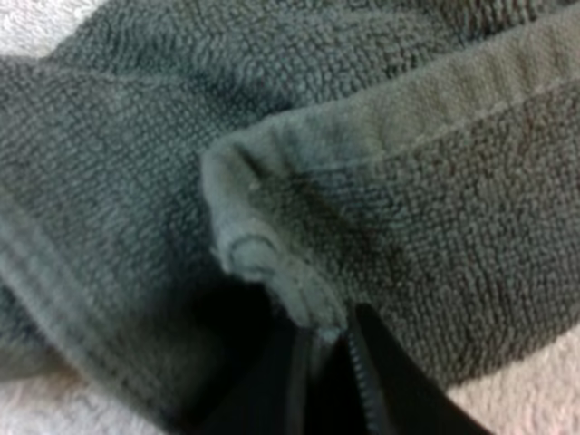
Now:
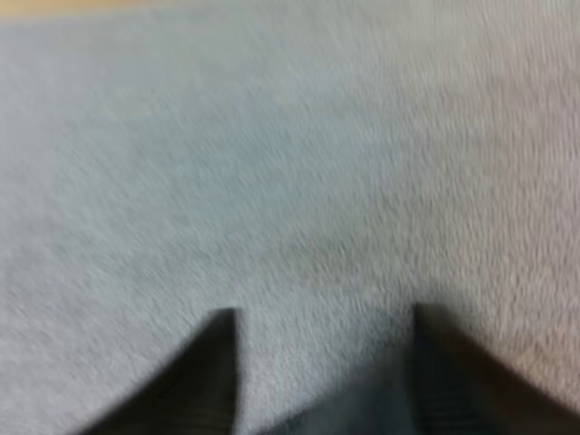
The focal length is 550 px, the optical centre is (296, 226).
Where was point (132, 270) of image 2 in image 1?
out of view
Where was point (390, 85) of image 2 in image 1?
out of view
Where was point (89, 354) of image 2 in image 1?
out of view
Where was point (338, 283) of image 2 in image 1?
out of view
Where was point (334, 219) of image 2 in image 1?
out of view
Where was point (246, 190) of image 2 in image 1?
out of view
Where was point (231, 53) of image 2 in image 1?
out of view
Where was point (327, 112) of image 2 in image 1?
out of view
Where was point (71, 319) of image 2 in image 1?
out of view
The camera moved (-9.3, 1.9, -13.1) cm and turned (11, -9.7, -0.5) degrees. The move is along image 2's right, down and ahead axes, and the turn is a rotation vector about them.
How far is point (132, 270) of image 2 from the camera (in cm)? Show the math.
Same point in image 1: out of view, so can't triangulate
Depth by eye ≈ 29.5 cm
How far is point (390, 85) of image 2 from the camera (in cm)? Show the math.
Same point in image 1: out of view, so can't triangulate
Depth by eye ≈ 29.6 cm
